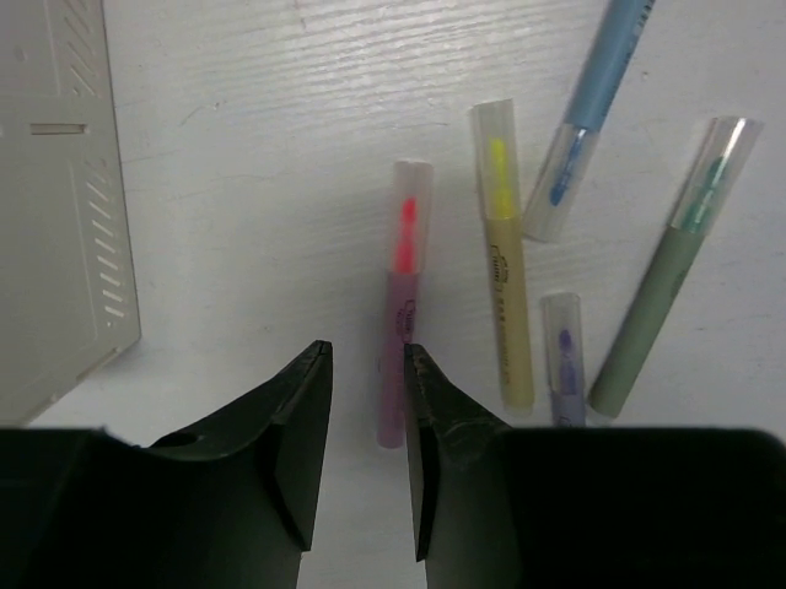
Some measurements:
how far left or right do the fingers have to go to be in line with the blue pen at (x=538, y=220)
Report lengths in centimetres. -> right: 5.9
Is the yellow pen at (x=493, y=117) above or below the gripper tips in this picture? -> above
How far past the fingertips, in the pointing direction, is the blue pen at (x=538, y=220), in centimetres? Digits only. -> 4.7
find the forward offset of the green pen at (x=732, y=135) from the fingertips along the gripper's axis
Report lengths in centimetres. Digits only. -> 6.2
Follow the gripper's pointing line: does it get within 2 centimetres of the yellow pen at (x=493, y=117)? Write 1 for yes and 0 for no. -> 0
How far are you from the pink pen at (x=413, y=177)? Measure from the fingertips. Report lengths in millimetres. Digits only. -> 65
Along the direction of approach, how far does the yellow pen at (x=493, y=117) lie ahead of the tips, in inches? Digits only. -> 2.6
